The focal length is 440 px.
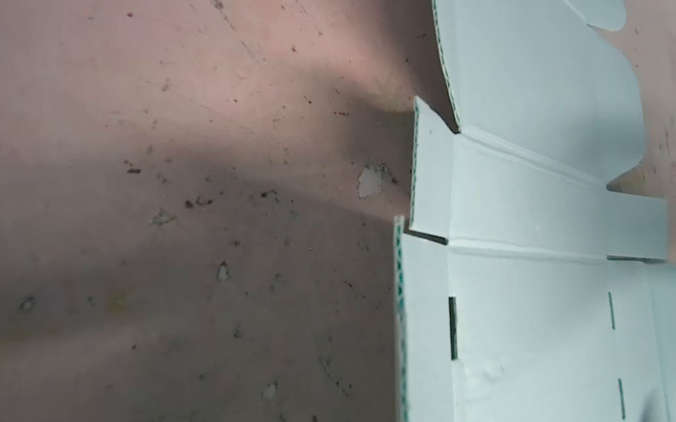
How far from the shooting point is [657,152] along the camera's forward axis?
12.23 inches

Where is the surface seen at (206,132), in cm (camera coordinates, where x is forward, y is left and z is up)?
(13.9, 3.8, 2.2)

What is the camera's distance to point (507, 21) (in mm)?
198

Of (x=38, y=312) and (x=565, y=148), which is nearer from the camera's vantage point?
(x=38, y=312)

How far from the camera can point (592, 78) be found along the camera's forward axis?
24.6cm

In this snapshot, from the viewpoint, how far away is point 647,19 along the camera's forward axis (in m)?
0.342

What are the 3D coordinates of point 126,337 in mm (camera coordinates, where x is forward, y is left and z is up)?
(122, 52, -30)

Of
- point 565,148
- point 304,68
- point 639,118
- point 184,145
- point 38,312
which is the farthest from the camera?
point 639,118

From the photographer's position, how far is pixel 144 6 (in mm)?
135

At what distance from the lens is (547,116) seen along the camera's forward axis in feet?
0.680

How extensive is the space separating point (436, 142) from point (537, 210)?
80 mm

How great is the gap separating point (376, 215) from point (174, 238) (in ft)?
0.226

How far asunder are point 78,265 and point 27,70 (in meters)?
0.047

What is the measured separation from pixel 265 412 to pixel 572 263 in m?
0.157

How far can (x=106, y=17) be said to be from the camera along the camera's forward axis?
130 millimetres

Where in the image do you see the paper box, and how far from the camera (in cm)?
(532,349), 17.8 cm

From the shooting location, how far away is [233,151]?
142 millimetres

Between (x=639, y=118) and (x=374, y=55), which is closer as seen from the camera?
(x=374, y=55)
